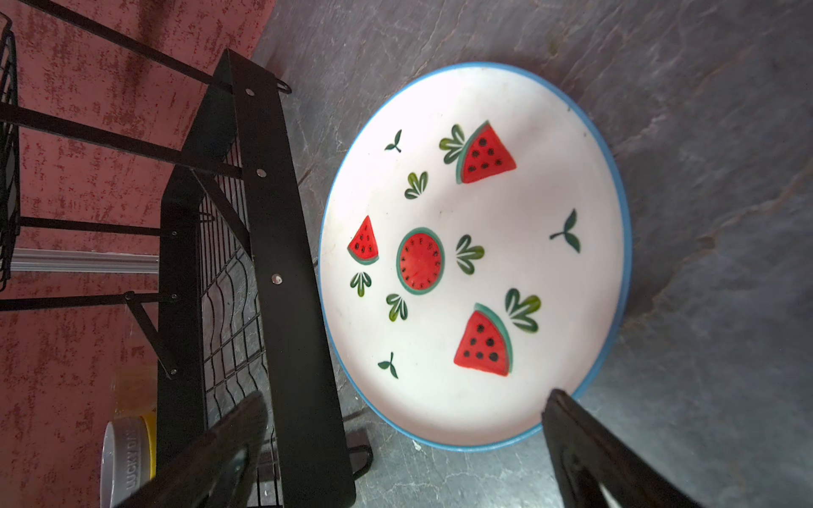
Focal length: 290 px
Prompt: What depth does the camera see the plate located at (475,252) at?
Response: 164 mm

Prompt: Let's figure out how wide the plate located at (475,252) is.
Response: 202 mm

